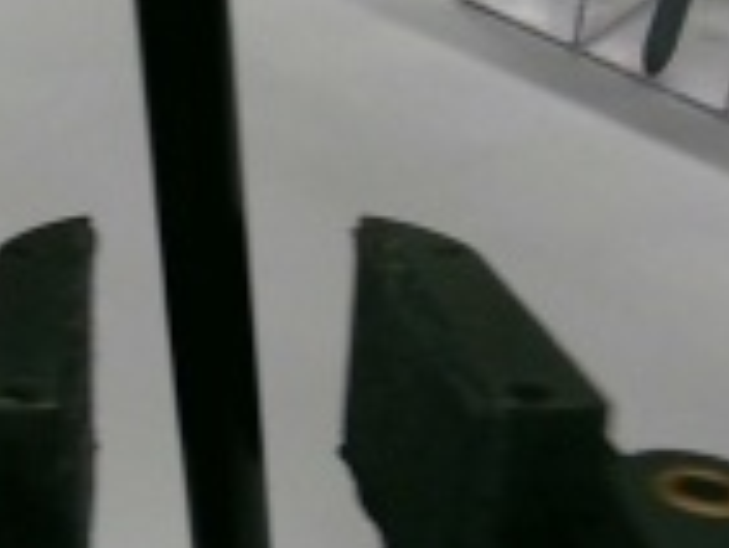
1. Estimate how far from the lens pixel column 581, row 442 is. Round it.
8 centimetres
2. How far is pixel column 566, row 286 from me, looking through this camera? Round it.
25 centimetres
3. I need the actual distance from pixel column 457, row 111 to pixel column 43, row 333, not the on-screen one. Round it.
22 centimetres
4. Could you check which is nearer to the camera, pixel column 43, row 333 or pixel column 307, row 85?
Pixel column 43, row 333
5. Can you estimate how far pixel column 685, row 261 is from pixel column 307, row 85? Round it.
10 centimetres
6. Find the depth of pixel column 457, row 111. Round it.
29 centimetres
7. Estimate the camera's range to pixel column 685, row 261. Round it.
25 centimetres
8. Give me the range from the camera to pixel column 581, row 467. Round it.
8 centimetres
